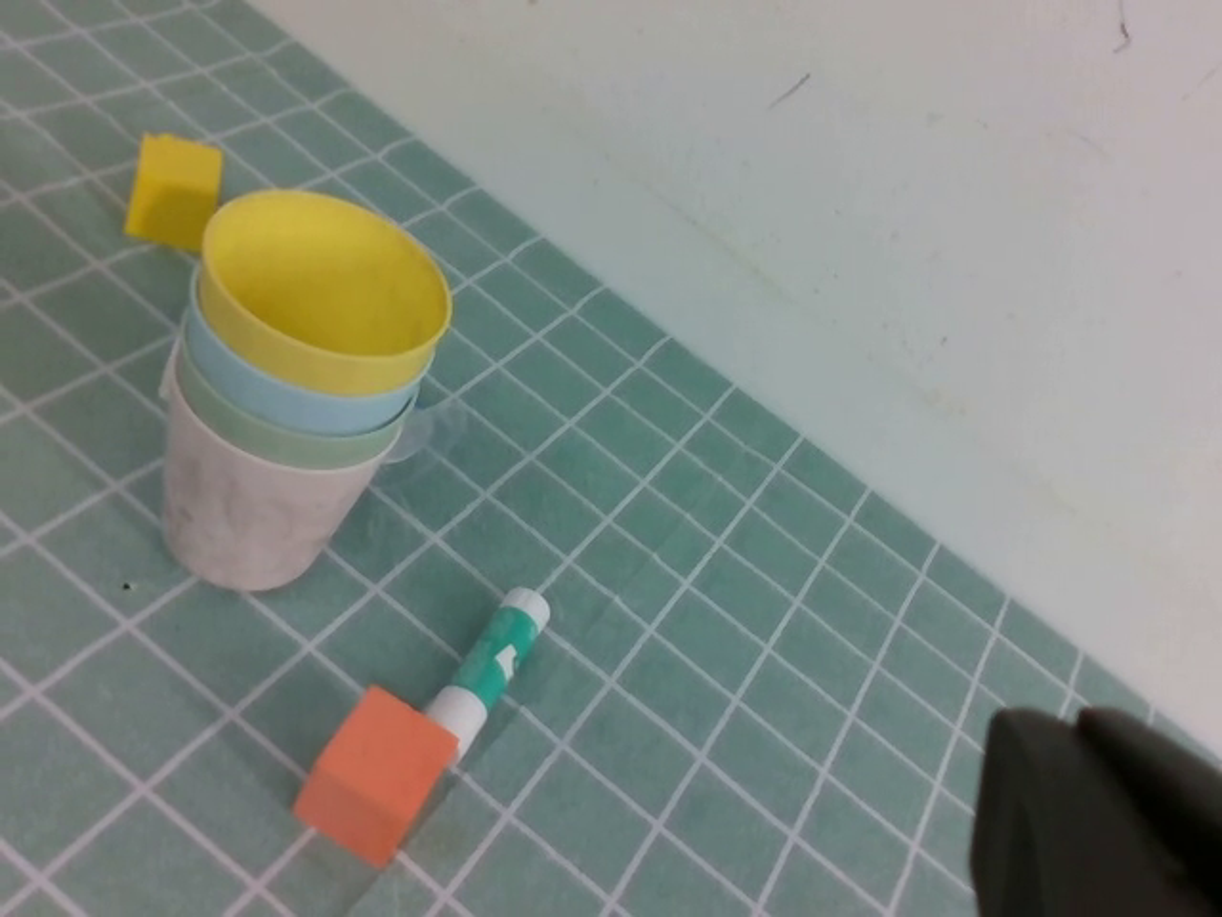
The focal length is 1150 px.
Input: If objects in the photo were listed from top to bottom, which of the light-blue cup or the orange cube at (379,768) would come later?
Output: The orange cube.
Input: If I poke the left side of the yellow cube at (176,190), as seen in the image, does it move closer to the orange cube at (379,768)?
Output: Yes.
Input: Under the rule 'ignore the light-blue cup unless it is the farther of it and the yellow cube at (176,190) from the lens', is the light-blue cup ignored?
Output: Yes.
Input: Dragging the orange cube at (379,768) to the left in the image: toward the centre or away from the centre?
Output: Away from the centre.
